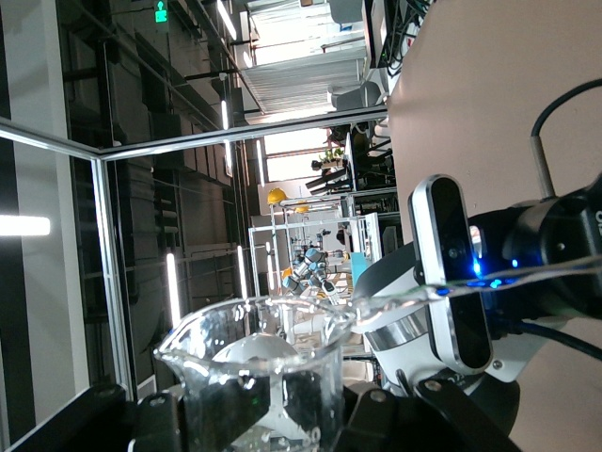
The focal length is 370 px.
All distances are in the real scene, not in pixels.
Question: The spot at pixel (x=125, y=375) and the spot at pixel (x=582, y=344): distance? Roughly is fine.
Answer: ~156 centimeters

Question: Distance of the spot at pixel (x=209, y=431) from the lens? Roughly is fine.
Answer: ~9 centimeters

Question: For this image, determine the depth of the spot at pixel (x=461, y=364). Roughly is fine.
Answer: ~17 centimeters

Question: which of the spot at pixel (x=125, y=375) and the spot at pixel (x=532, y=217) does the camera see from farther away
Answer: the spot at pixel (x=125, y=375)

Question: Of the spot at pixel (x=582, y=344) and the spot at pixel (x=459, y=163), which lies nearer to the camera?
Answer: the spot at pixel (x=582, y=344)

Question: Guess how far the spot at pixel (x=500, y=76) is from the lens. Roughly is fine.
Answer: ~49 centimeters

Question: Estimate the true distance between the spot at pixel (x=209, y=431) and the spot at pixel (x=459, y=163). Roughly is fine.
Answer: ~70 centimeters

